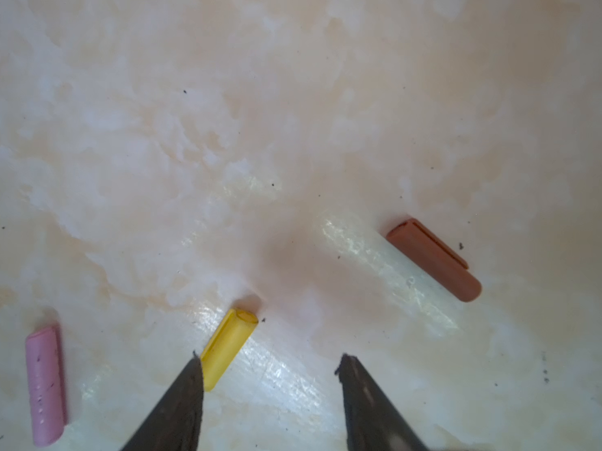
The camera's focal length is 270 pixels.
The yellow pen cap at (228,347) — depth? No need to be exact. The depth is 13 centimeters.
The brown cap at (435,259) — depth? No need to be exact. The depth is 12 centimeters.
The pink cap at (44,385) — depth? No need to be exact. The depth is 14 centimeters.
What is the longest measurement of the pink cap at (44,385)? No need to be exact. About 6 centimeters, I think.
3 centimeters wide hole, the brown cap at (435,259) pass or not yes
